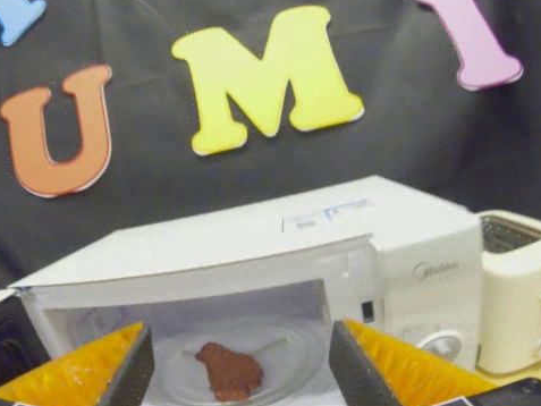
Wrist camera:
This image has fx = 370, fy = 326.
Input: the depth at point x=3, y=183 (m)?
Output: About 0.695 metres.
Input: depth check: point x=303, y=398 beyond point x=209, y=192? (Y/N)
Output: N.
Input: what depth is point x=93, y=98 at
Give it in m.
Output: About 0.702 metres.
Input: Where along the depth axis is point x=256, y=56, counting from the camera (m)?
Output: About 0.708 metres.
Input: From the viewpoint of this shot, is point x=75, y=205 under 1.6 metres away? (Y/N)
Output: Y.
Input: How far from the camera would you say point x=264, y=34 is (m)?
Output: About 0.706 metres.
